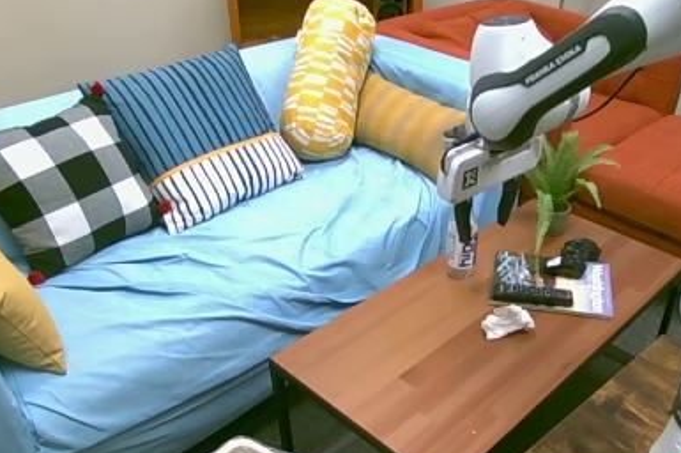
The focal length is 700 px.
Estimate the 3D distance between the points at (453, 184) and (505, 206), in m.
0.17
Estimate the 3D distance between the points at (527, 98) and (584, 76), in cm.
7.8
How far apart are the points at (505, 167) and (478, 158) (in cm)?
7.2
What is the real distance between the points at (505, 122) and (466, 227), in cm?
27.7
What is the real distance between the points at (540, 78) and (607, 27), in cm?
9.9
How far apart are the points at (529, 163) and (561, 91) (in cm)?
32.5
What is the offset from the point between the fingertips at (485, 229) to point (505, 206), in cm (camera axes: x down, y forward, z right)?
-3.8, 0.0, 3.2
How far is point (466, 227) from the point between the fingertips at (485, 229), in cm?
5.9
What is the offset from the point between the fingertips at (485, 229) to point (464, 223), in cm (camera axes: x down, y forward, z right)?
-0.5, -4.9, -3.9
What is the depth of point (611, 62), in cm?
76.8
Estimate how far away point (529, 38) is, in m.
0.94
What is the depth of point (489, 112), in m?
0.88
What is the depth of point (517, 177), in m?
1.15
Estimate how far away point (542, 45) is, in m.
0.94
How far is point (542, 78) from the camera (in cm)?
82.4
